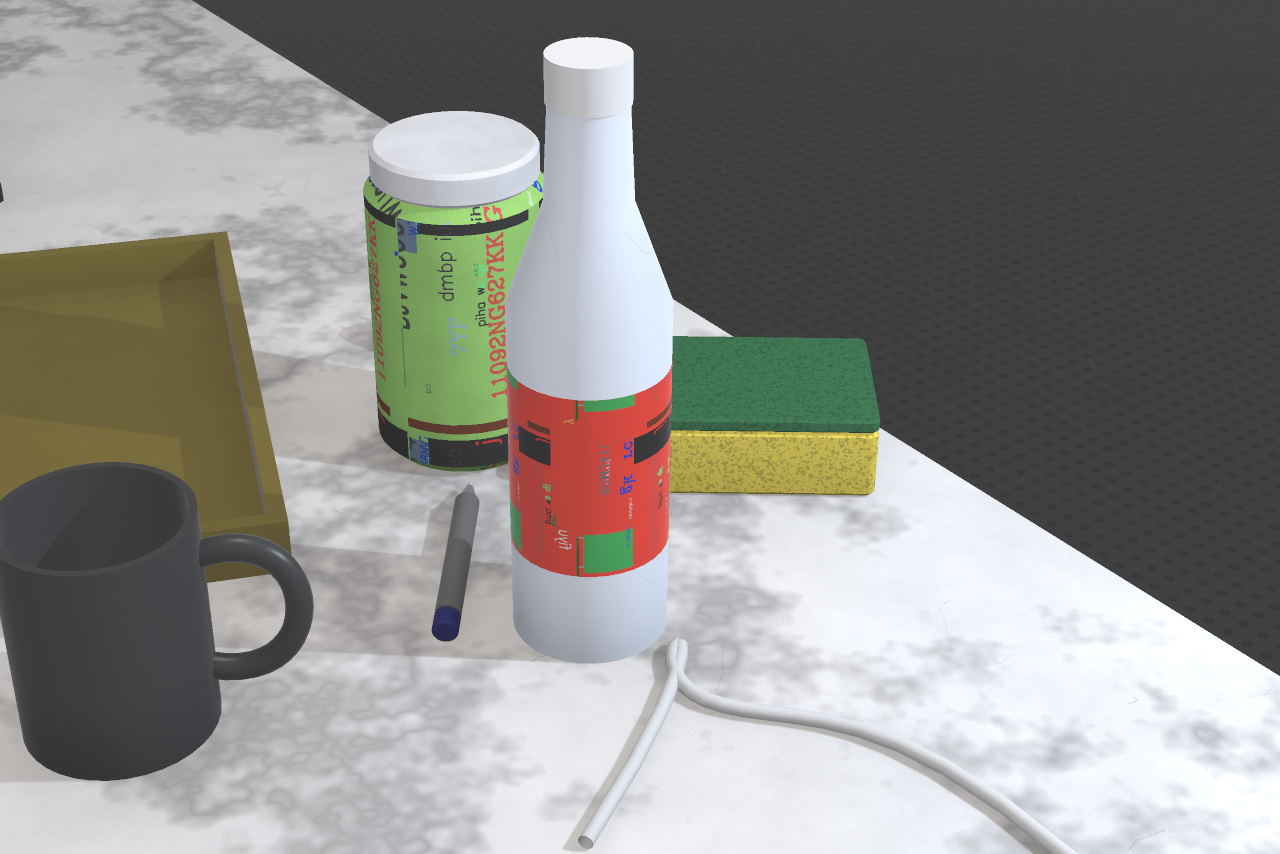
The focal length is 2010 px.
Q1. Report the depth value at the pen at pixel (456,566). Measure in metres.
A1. 0.795

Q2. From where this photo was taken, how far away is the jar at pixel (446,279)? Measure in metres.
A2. 0.820

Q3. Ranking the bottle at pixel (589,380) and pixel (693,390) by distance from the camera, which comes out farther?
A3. pixel (693,390)

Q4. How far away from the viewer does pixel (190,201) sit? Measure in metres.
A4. 1.113

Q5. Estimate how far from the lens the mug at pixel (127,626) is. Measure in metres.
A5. 0.670

